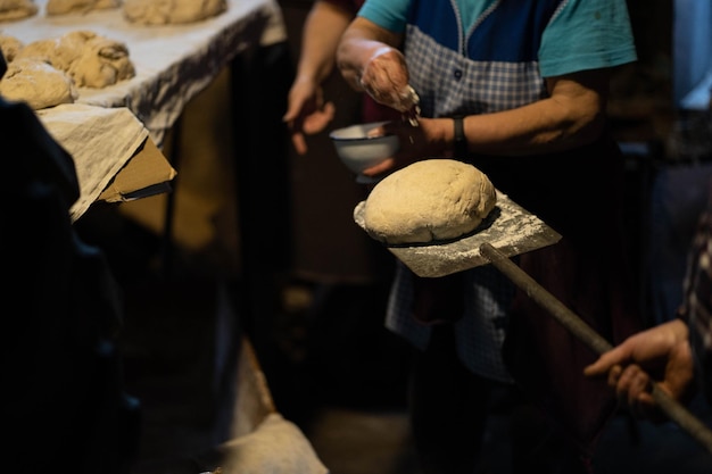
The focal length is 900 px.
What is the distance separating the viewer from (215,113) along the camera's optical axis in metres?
3.83

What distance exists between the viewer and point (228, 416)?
276 centimetres

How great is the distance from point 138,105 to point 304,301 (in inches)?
82.6

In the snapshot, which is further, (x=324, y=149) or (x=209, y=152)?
(x=209, y=152)

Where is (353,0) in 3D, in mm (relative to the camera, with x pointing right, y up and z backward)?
(-7, 617, -2359)

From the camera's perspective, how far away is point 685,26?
327cm

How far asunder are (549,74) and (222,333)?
1.77 m

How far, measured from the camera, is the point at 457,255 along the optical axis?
148 cm

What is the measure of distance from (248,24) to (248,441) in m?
1.37

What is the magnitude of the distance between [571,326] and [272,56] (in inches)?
86.5

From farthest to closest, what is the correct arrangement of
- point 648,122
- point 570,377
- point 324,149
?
point 648,122 > point 324,149 > point 570,377

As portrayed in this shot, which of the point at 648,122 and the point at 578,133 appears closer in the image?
the point at 578,133

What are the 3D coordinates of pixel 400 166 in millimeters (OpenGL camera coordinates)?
(86, 135, -1730)

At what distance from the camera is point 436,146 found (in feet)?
5.71

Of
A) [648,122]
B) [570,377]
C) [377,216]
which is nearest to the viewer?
[377,216]

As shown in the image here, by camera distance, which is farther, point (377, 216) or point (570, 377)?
point (570, 377)

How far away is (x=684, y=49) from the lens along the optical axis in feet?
10.8

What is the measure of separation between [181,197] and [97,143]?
237 cm

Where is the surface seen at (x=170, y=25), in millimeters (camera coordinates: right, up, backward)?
(-529, 601, -2572)

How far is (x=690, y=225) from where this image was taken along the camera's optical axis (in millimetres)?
3059

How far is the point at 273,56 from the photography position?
3248 millimetres

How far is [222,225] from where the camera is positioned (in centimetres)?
368

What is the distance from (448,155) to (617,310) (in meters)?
0.53
